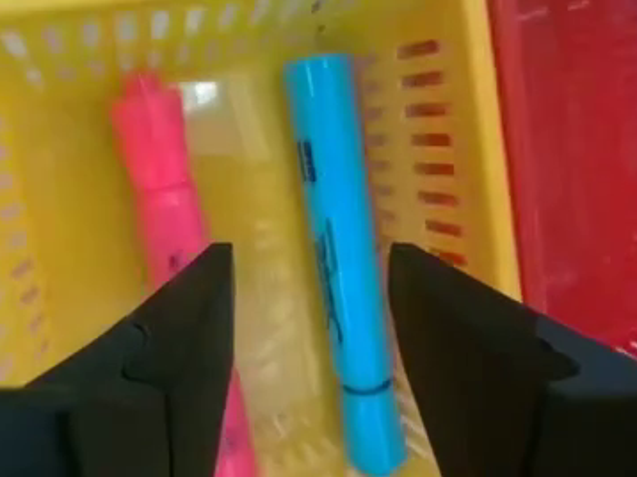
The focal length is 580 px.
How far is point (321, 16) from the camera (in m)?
0.131
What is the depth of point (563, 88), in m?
0.187
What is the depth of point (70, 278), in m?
0.152
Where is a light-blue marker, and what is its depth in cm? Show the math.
Location: (319, 77)
Endpoints: (319, 271), (376, 262)
Size in the image = √((376 − 319)² + (271 − 262)²) = 58 px
Real size ≈ 1.5 cm
Depth = focal length × real size / size in the image = 580 × 1.5 / 58 = 15.0 cm
